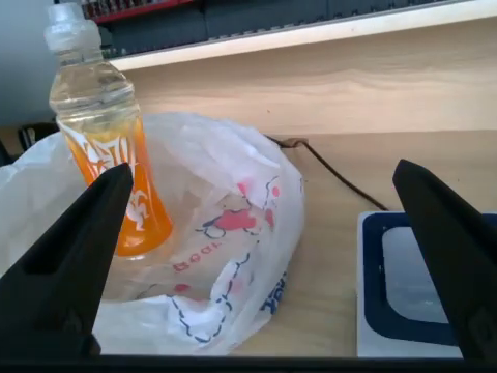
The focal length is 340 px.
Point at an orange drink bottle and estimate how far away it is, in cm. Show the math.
Location: (108, 155)
Opposite edges: (68, 144), (140, 112)
Size in pixels = √((140 − 68)² + (144 − 112)²) = 79 px
Actual size ≈ 6.5 cm
Depth = focal length × actual size ÷ size in pixels = 340 × 6.5 ÷ 79 = 28.0 cm
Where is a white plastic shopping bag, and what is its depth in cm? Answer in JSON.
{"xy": [221, 249], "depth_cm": 33.4}
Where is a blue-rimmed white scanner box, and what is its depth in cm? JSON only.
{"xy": [409, 280], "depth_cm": 17.8}
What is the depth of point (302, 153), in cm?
51.1
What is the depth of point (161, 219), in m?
0.329
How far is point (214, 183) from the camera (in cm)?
40.4
